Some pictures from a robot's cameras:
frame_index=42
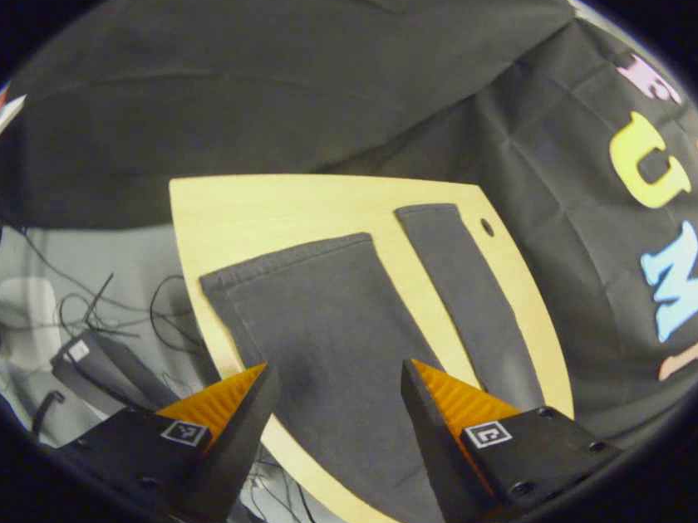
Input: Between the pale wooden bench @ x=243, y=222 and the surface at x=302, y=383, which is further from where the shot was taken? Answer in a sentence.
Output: It's the pale wooden bench @ x=243, y=222.
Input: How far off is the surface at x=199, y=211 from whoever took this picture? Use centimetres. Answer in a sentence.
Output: It's about 26.4 centimetres away.
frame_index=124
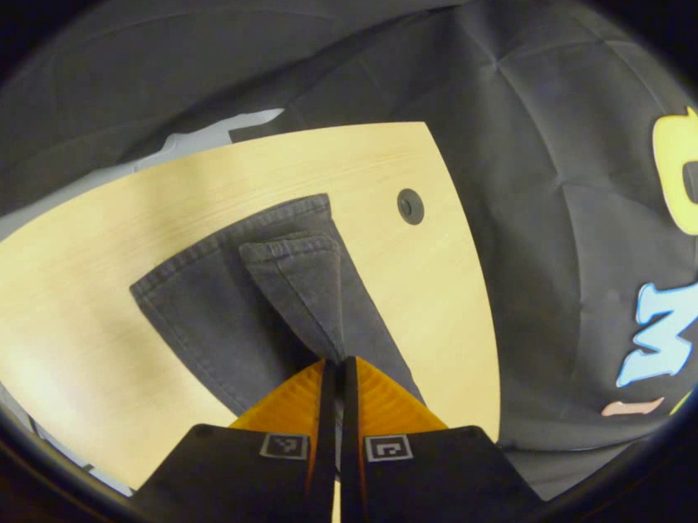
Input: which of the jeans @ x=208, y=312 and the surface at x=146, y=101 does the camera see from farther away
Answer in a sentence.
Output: The surface at x=146, y=101 sits farther back.
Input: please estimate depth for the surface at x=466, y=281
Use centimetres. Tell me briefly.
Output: About 55.7 centimetres from the camera.
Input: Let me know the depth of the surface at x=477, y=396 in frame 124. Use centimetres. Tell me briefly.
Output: 57.9 centimetres.
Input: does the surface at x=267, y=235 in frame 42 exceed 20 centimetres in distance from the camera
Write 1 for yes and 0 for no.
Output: 1
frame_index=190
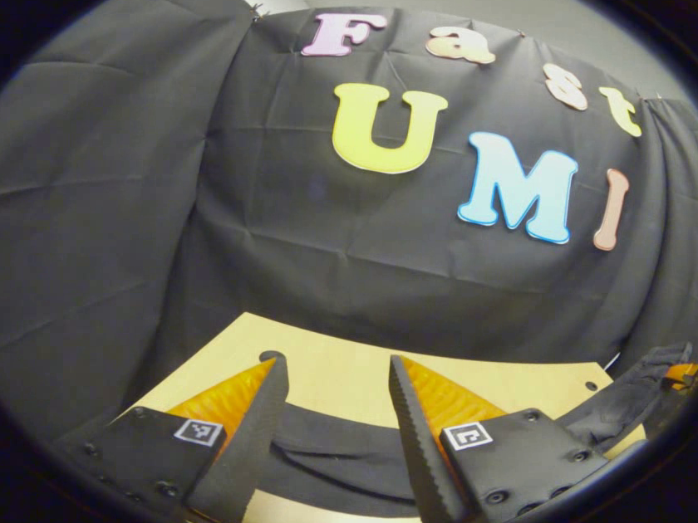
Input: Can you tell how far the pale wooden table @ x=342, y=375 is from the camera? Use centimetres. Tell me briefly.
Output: About 59.3 centimetres from the camera.
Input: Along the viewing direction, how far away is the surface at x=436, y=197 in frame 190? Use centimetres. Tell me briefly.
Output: 82.7 centimetres from the camera.
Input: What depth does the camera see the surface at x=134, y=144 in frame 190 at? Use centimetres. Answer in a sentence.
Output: It's roughly 64.5 centimetres from the lens.
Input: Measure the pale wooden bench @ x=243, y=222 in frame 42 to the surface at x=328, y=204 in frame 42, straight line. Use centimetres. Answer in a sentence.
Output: The distance is about 14.3 centimetres.
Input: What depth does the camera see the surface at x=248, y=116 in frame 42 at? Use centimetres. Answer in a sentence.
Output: That's 72.2 centimetres.
